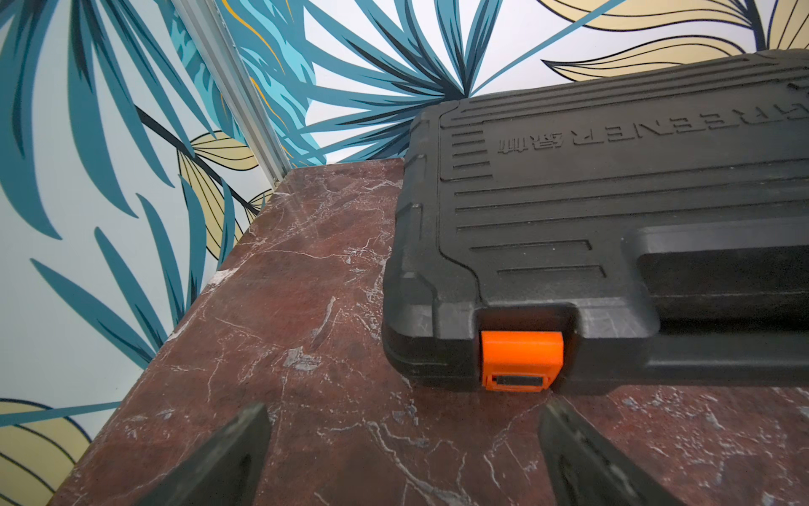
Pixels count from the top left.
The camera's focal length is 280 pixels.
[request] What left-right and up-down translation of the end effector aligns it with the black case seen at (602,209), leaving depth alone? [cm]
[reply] right: 11.4 / up: 3.5
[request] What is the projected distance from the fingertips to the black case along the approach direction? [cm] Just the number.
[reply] 9.2
